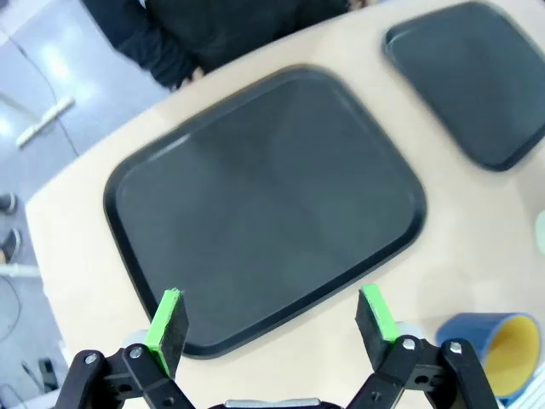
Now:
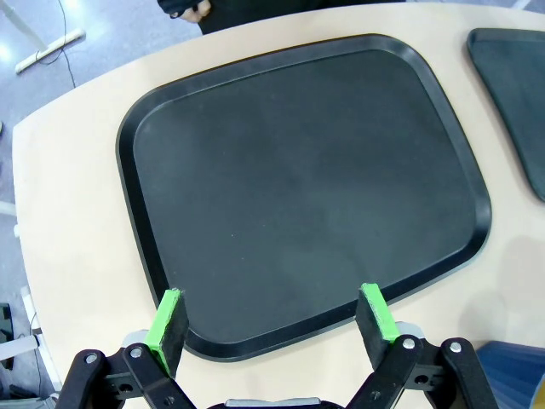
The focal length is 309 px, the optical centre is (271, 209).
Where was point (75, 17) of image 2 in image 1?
[62, 86]
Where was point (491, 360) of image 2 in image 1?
[450, 330]
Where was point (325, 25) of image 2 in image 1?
[249, 69]
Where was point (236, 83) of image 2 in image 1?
[183, 139]
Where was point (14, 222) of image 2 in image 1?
[41, 284]
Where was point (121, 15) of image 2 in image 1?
[103, 77]
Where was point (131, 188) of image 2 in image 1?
[120, 237]
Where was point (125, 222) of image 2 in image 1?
[121, 263]
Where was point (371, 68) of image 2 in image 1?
[292, 97]
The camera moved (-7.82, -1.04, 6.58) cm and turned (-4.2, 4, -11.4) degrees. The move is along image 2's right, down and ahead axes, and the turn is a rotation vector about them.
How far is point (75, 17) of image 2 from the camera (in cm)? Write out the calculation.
Same point in image 1: (62, 86)
Lens distortion: too large to triangulate
Estimated depth ~ 127.1 cm
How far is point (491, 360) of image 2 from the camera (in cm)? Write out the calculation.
Same point in image 1: (450, 330)
Lens distortion: too large to triangulate
Estimated depth ~ 22.6 cm
